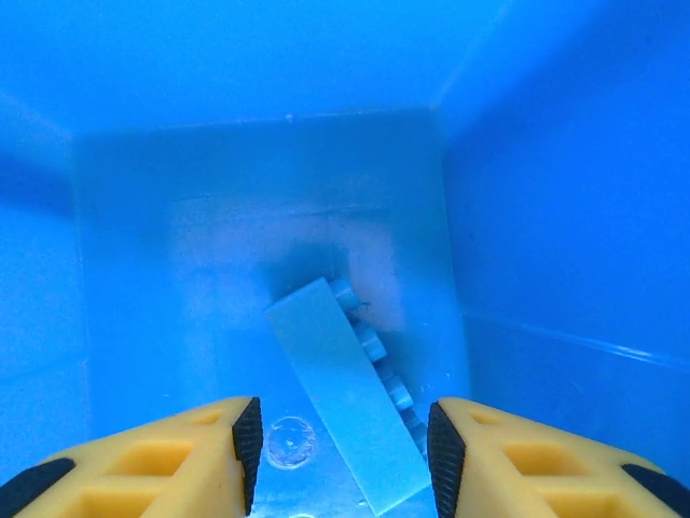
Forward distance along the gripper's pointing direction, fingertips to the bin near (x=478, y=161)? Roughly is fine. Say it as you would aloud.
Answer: two inches
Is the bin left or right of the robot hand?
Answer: right
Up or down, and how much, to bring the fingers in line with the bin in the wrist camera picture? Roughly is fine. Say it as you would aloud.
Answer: up by two inches
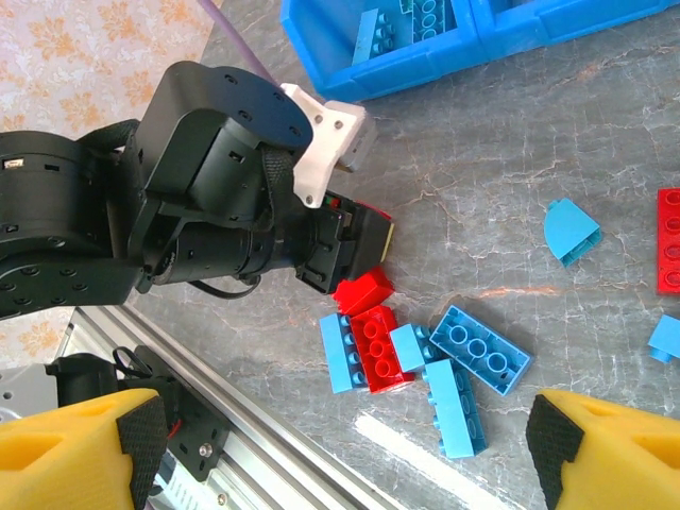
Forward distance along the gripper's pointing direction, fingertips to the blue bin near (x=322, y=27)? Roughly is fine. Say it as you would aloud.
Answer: fifteen inches
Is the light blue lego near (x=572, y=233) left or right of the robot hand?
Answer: right
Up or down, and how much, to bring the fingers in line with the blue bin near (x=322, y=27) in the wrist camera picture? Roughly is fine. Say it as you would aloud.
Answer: up by four inches
